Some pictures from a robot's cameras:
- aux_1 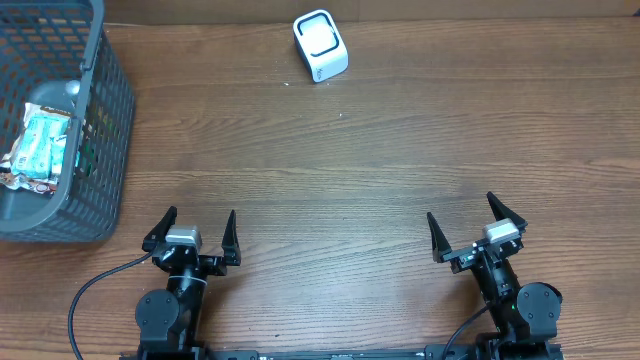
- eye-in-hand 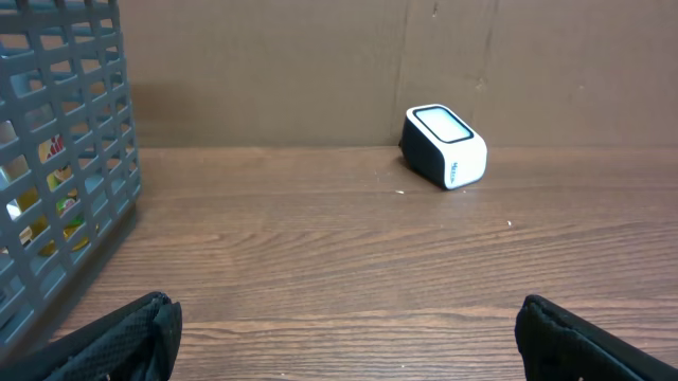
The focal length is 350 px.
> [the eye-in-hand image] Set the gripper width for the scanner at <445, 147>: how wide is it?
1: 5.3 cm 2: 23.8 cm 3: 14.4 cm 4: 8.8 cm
3: 14.4 cm
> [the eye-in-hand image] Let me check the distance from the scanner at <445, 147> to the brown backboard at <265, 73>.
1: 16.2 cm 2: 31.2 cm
2: 31.2 cm
